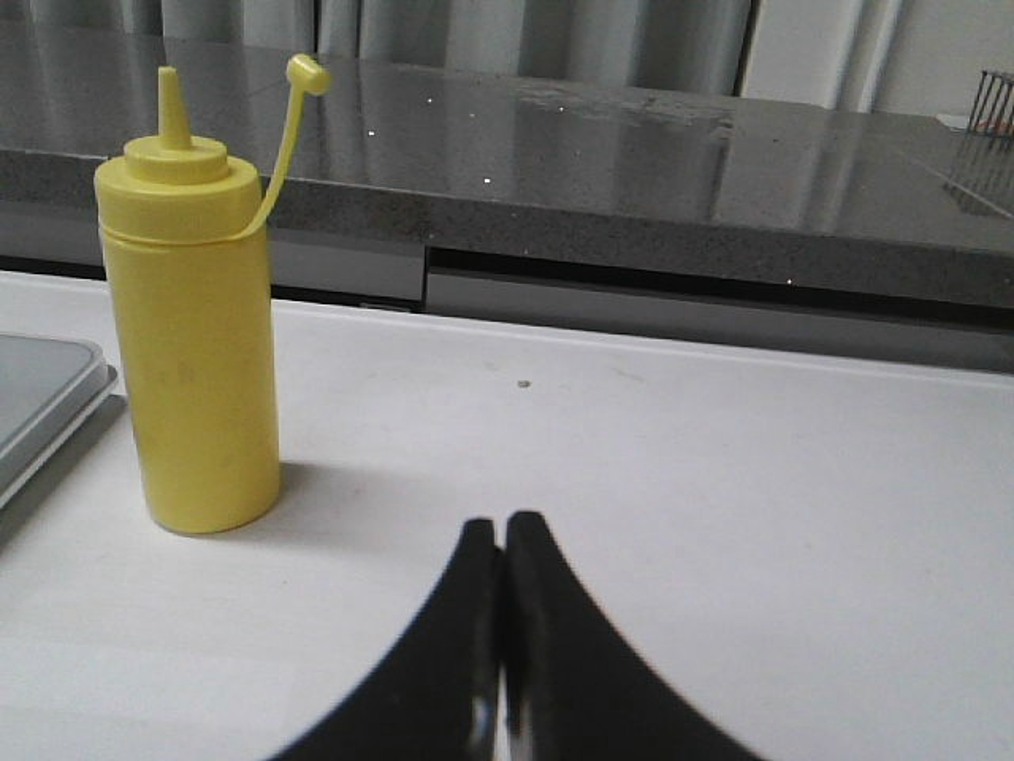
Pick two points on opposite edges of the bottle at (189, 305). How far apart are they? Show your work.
Physical size ≈ 17.6 cm
Endpoints: (163, 527), (210, 138)
Size in pixels = √((210 - 163)² + (527 - 138)²) = 392 px
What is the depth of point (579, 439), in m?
0.464
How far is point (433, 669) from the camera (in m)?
0.075
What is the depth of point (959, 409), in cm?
53.1
